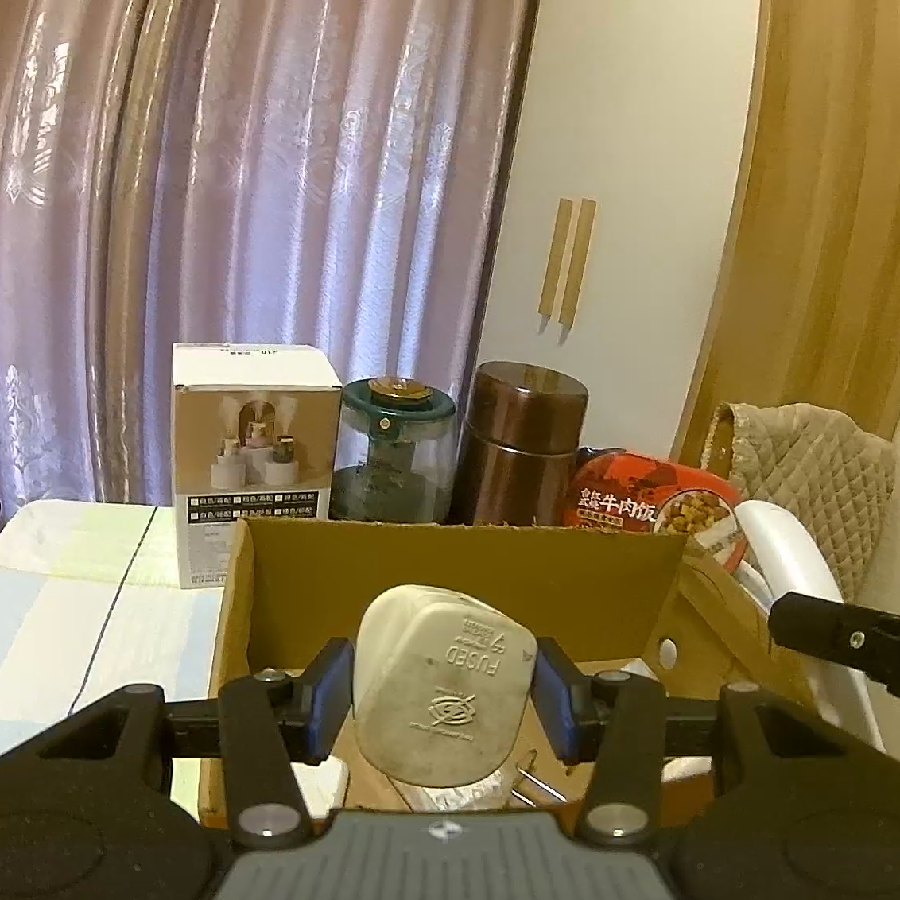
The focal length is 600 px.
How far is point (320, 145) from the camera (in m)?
1.103
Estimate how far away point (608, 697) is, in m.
0.106
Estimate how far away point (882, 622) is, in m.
0.136
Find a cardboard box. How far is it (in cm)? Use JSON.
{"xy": [254, 410], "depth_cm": 42.4}
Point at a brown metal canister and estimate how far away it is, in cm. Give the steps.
Pixel: (523, 424)
Edges: (461, 437), (576, 459)
Size in pixels = √((576 - 461)² + (459 - 437)²) = 117 px
Actual size ≈ 10.9 cm
Depth = focal length × actual size / size in pixels = 600 × 10.9 / 117 = 55.9 cm
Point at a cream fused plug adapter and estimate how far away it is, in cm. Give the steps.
Pixel: (444, 669)
Edges: (354, 672), (525, 705)
Size in pixels = √((525 - 354)² + (705 - 672)²) = 174 px
Actual size ≈ 4.2 cm
Depth = focal length × actual size / size in pixels = 600 × 4.2 / 174 = 14.5 cm
